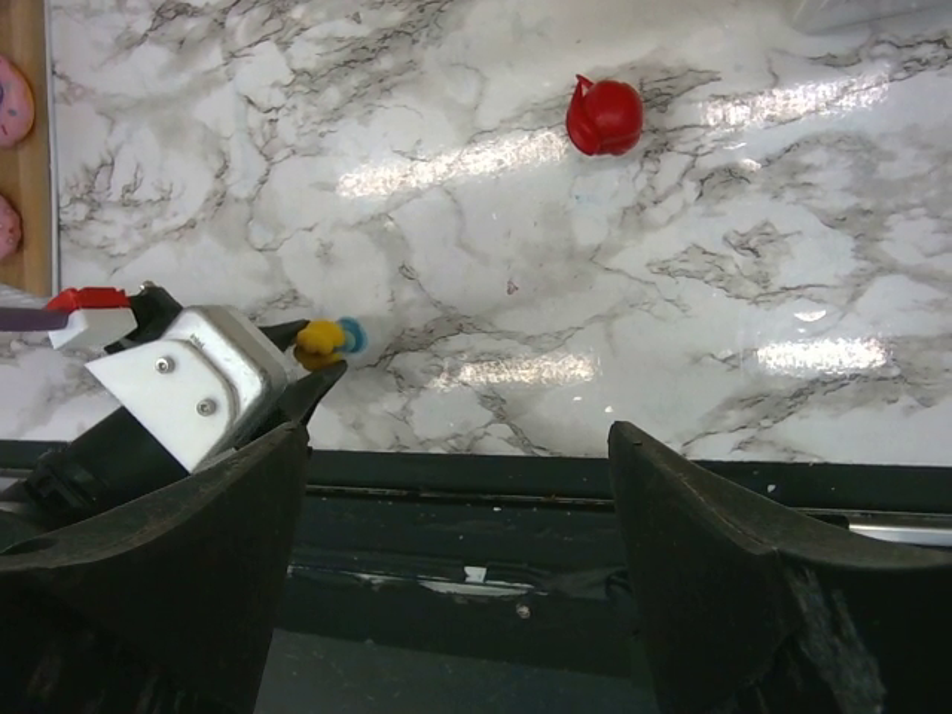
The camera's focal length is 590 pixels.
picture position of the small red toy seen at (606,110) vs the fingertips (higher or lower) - higher
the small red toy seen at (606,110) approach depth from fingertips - 18.0 cm
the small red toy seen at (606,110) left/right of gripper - right
